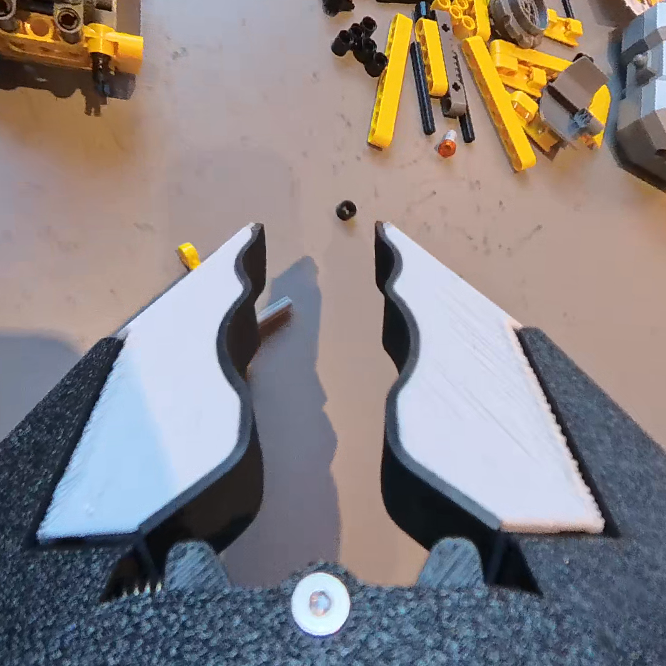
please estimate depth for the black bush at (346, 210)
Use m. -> 0.200 m, roughly.
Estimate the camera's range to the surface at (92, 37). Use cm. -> Around 14.0 cm.
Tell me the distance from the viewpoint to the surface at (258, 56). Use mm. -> Approximately 195 mm.
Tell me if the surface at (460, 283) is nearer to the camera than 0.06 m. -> no
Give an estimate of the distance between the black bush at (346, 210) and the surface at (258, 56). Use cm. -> Roughly 7.3 cm.
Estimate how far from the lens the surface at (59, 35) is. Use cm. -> It's roughly 13.5 cm from the lens.
